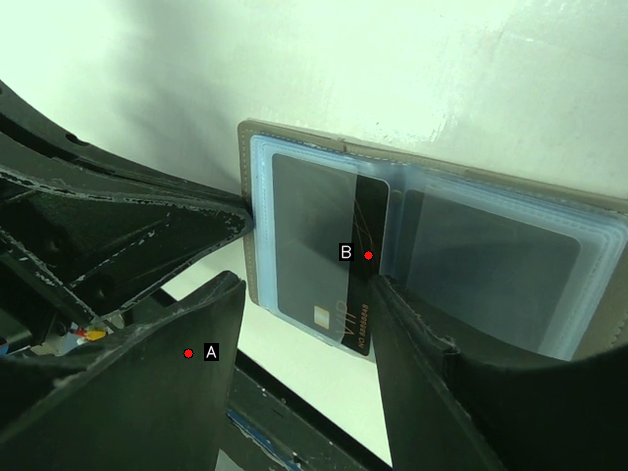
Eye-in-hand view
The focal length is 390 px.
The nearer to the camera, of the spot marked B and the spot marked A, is the spot marked A.
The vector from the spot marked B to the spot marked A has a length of 8.7 cm.
